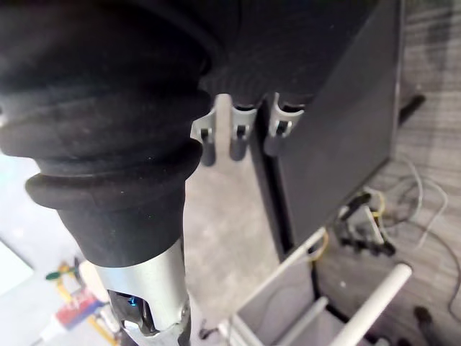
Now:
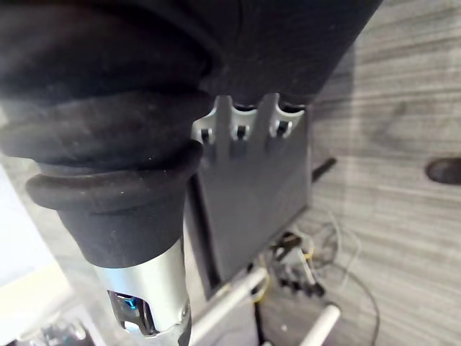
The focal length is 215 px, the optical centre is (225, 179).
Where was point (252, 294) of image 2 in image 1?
[309, 253]
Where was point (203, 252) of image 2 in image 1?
[277, 217]
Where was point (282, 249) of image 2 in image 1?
[346, 208]
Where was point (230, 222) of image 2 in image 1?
[305, 183]
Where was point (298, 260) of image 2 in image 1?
[365, 218]
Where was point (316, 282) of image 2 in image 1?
[385, 241]
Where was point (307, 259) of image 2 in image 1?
[376, 218]
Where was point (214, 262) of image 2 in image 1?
[288, 227]
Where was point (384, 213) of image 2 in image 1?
out of view
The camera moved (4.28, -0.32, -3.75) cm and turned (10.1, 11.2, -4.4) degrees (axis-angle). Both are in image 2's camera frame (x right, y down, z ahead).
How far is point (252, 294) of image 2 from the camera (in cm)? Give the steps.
Same point in image 1: (309, 253)
Lens distortion: small
Corrected for the turn = (309, 253) rotated by (-10.1, -11.2, 4.4) degrees = (261, 298)
Shift in x = 261 - 252 = 9 px, too small to triangulate
Estimated depth: about 115.9 cm
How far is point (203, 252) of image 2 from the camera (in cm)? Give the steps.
Same point in image 1: (277, 217)
Lens distortion: small
Corrected for the turn = (277, 217) rotated by (-10.1, -11.2, 4.4) degrees = (231, 259)
Shift in x = 231 - 203 = 28 px
Pixels from centre = 231 - 225 = 6 px
Depth = (focal length * move right - pixels from centre * move ahead) / shift = (215 * 4.28 - 6 * (-3.75)) / 28 = (920.2 - (-22.5)) / 28 = 942.7 / 28 = 33.7 cm
